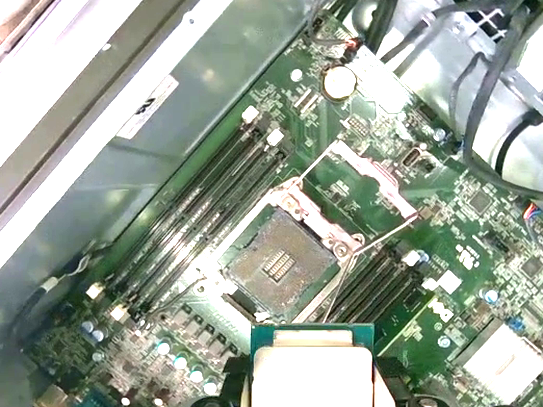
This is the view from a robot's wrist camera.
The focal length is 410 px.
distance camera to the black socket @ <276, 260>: 27.3 cm
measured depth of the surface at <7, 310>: 20.6 cm
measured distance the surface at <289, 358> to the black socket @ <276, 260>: 13.3 cm
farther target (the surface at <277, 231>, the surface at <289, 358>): The surface at <277, 231>
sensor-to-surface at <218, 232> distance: 27.5 cm
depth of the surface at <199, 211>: 27.4 cm
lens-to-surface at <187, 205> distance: 27.4 cm
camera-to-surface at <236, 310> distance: 27.7 cm
